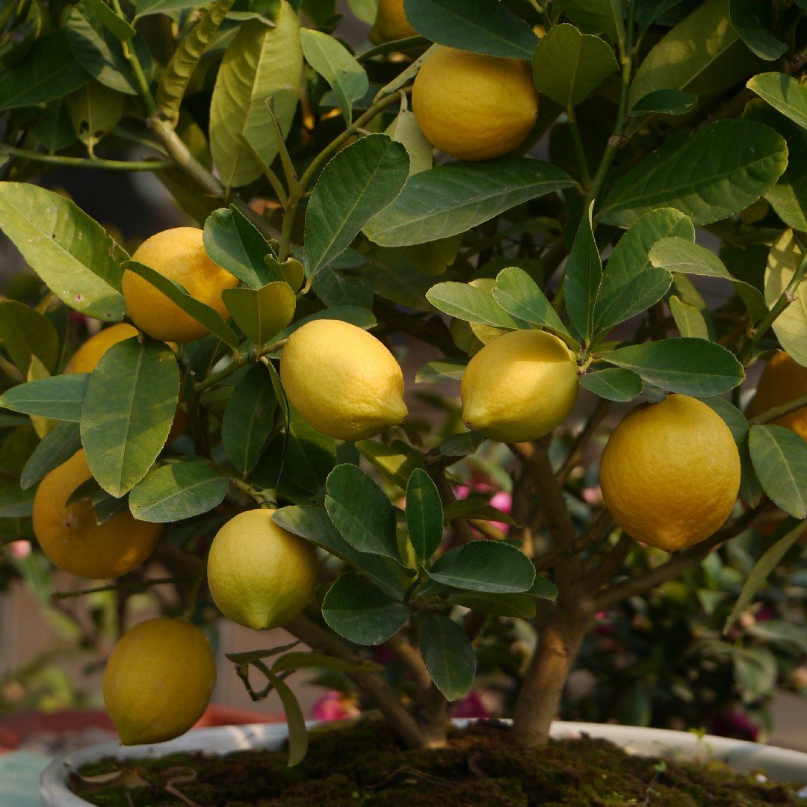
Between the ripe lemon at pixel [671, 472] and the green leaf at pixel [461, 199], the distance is 174 mm.
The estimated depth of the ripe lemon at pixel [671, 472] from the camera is 635 mm.
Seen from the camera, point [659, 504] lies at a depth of 642 mm.
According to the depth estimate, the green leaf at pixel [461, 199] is 689 mm from the camera.
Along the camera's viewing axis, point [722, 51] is 698 mm out.
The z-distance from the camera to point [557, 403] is 610 mm.
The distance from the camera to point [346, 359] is 612 mm.
